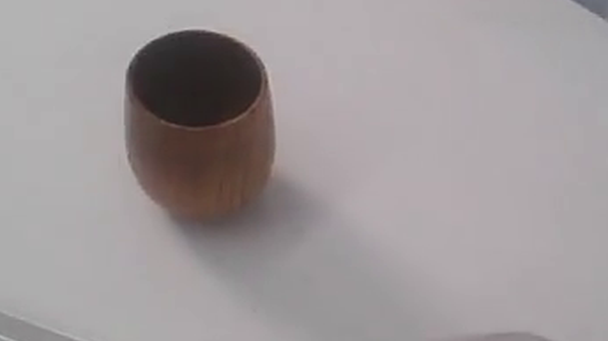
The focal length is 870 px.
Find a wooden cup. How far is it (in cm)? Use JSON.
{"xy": [197, 85], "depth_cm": 43.2}
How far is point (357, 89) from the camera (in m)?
0.52
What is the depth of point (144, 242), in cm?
44.9
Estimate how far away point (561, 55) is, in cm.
54.8
